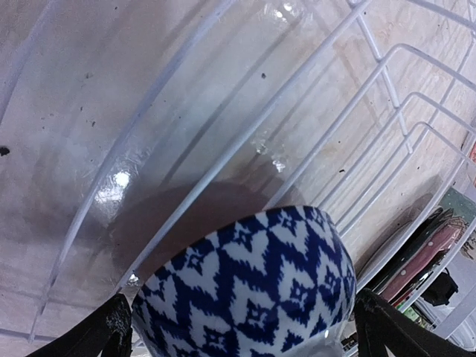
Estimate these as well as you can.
<question>Tell me the gap between the fingertips and the blue-and-white bowl at (263, 286).</question>
<answer>28 millimeters.</answer>
